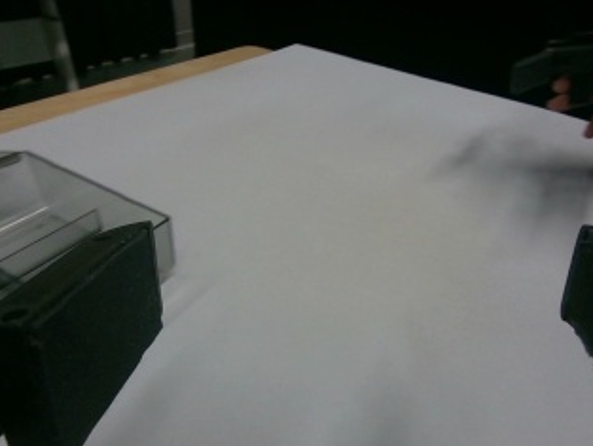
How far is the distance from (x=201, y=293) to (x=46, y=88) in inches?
68.92

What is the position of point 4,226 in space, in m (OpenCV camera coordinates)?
(-0.188, 0.002, 0.276)

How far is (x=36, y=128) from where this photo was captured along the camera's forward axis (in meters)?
0.387

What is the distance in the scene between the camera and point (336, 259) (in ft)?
0.899

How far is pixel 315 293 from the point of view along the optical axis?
24.9 centimetres

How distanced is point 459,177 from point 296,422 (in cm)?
27.6

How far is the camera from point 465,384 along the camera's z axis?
0.670 feet

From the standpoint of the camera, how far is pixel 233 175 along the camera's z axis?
34.9 cm

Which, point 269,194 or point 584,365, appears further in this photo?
point 269,194

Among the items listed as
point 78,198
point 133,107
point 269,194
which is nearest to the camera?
point 78,198

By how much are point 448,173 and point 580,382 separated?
0.214 m

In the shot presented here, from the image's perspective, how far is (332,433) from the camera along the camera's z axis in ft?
0.597

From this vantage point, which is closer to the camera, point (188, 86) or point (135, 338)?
point (135, 338)

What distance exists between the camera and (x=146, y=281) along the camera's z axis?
0.082 metres

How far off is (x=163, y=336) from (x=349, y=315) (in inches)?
3.98

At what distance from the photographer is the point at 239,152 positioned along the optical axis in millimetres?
382

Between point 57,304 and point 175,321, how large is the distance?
0.172 m

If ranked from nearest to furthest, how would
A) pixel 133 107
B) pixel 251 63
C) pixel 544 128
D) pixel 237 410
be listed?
pixel 237 410 < pixel 133 107 < pixel 544 128 < pixel 251 63

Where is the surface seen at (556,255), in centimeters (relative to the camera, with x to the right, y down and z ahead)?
(19.2, 2.4, 29.2)

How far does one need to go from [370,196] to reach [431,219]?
0.173 feet

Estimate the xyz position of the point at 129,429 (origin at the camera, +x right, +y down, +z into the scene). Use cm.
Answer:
(-7.1, 8.8, 17.9)

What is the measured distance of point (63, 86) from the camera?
1.609m

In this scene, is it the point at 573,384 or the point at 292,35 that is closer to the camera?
the point at 573,384
